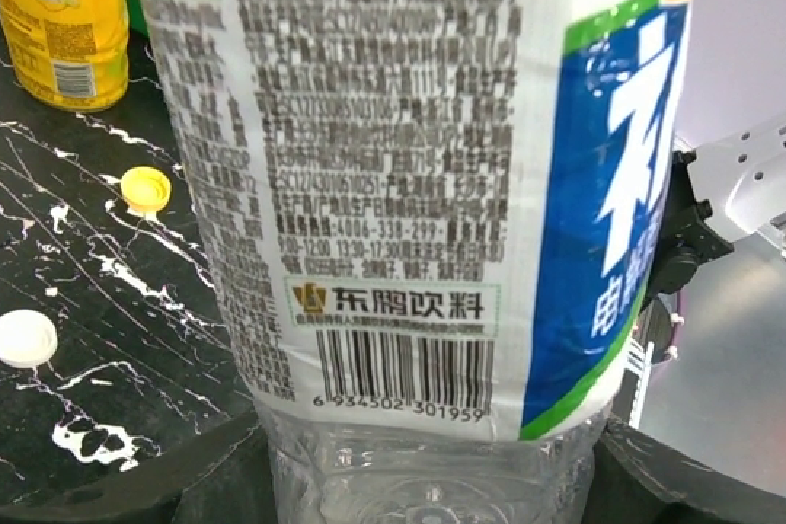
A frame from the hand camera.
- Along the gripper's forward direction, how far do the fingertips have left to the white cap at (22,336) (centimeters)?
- 11.6 cm ahead.
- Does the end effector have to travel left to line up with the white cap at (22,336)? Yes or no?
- yes
